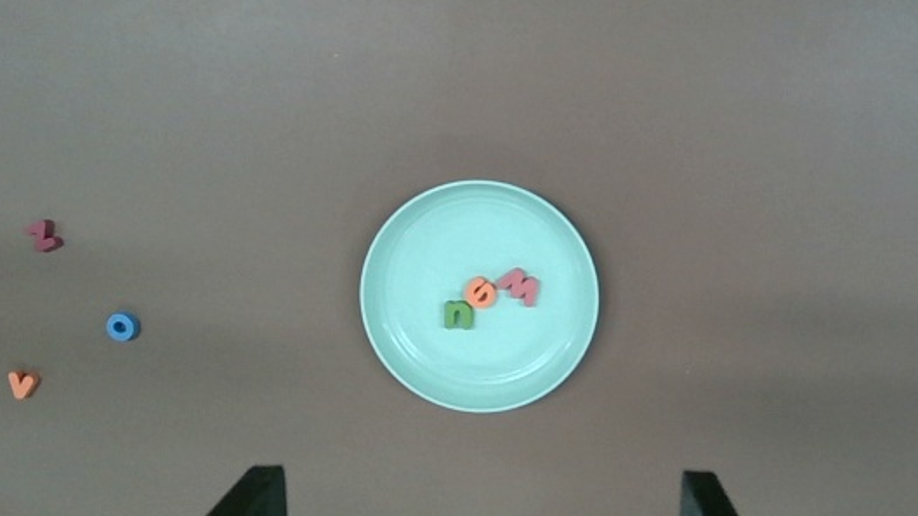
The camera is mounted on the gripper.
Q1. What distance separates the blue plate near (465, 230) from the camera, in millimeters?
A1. 567 millimeters

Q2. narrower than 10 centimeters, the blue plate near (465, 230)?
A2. no

